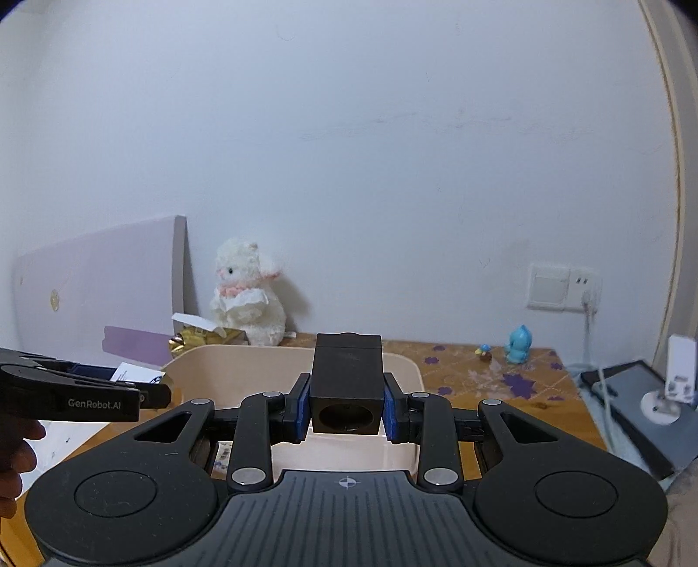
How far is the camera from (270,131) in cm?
61.3

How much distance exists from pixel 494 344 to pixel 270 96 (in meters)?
0.713

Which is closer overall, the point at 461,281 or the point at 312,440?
the point at 312,440

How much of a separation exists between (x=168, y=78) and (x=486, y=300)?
3.182 feet

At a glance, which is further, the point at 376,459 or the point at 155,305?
the point at 155,305

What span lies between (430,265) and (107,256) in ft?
2.950

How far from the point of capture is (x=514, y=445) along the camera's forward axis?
0.209 ft

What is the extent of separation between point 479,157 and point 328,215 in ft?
1.048

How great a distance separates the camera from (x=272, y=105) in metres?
0.593

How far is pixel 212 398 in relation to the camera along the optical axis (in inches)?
16.53

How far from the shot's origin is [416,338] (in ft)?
2.201

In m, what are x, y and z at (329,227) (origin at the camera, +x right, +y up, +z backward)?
(-0.034, 0.160, -0.647)

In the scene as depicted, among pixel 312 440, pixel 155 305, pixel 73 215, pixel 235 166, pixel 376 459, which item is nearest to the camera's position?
pixel 376 459

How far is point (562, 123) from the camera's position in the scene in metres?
0.452

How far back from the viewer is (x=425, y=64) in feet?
1.611

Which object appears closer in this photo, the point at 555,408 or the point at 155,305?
the point at 555,408

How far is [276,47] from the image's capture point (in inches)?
21.43

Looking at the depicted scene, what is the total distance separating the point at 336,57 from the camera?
0.527 meters

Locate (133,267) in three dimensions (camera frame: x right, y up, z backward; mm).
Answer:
(-576, 105, -746)

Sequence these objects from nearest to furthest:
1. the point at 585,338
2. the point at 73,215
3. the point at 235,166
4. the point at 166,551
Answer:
the point at 166,551 < the point at 585,338 < the point at 235,166 < the point at 73,215

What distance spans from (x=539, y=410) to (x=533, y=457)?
1.473 ft

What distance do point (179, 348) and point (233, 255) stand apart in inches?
8.35

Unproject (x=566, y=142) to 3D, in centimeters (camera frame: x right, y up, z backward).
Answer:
(42.3, 31.4, -46.3)
